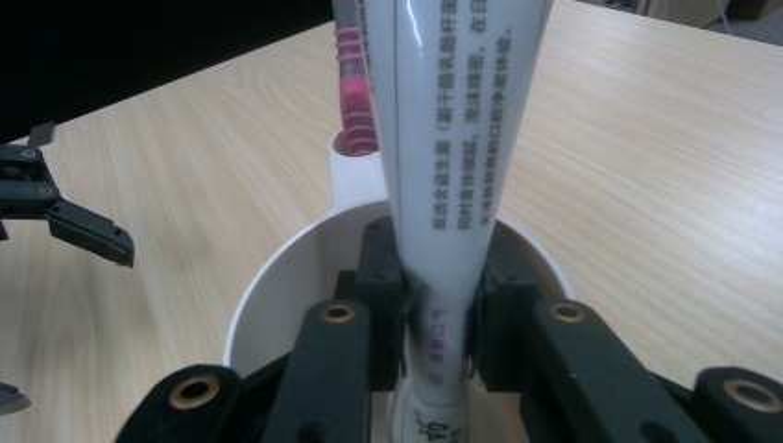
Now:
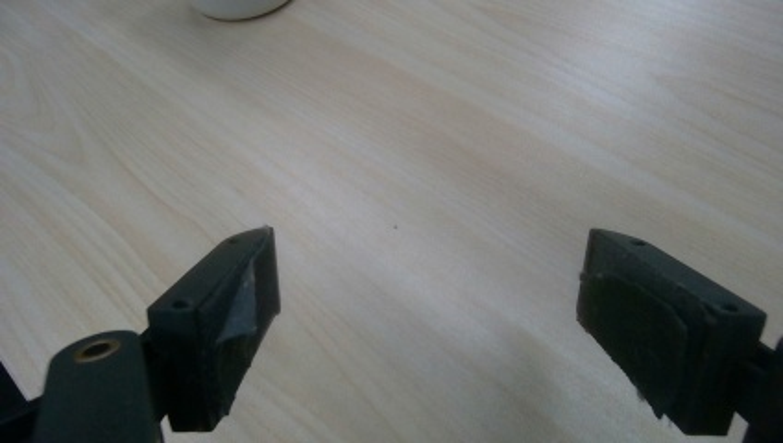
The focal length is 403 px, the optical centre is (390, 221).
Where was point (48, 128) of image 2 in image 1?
out of view
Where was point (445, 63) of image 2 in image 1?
out of view
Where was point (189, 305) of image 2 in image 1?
on the gripper
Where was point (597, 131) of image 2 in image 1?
out of view
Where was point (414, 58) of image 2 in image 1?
out of view
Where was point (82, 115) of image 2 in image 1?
out of view
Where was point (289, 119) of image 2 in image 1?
out of view
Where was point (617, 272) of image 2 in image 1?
on the gripper
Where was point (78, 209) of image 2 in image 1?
out of view
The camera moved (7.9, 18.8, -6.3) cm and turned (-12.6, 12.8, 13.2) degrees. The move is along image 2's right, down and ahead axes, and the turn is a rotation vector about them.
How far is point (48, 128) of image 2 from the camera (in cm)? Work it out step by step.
In image 1: out of view, so can't triangulate
Estimated depth ≈ 19.6 cm
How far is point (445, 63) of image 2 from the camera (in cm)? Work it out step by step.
In image 1: out of view, so can't triangulate
Estimated depth ≈ 19.1 cm
